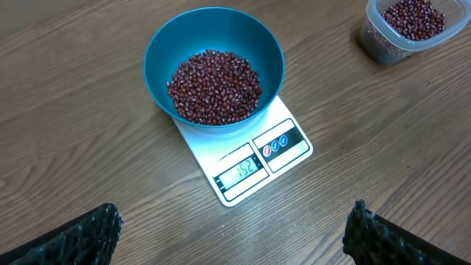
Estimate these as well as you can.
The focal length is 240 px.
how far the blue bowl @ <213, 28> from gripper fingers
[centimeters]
30.0
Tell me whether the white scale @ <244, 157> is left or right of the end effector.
right
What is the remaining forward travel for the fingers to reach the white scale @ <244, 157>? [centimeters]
21.3
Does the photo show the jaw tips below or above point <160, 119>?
below
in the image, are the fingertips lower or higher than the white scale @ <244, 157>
lower
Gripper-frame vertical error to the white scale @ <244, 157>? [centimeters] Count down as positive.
10.4
